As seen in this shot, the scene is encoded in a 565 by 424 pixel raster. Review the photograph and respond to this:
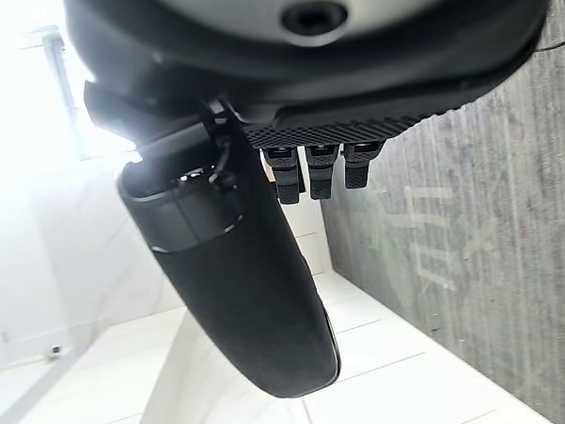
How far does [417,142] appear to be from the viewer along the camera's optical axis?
46.56 inches

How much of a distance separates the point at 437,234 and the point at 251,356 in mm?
1274

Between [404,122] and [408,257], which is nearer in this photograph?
[404,122]

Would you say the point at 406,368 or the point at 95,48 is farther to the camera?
the point at 406,368

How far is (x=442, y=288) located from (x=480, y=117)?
703 millimetres

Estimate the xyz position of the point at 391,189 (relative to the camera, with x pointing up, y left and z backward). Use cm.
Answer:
(11.4, -55.8, -143.8)

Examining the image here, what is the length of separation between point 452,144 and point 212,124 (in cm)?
115.3

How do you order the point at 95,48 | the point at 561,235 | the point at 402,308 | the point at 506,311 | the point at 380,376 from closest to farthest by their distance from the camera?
the point at 95,48 → the point at 561,235 → the point at 506,311 → the point at 380,376 → the point at 402,308

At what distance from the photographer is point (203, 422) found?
1321 mm

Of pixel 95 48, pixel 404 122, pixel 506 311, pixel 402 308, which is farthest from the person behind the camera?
pixel 402 308

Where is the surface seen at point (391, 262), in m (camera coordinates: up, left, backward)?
(-0.287, -0.616, -1.574)

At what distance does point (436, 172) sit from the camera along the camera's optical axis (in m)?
1.11

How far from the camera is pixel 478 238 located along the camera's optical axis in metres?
0.97

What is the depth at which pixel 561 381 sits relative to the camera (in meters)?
0.76

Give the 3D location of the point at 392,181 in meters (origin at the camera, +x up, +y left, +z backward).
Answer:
(0.150, -0.554, -1.416)

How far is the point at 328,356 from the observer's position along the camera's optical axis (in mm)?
79

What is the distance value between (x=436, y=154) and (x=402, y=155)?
0.21m

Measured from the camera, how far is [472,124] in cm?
91.3

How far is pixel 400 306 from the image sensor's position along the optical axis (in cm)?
157.4

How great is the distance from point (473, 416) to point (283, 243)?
4.169 ft

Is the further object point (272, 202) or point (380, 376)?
point (380, 376)

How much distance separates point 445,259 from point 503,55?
4.232ft

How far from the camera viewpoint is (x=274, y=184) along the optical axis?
0.16 metres
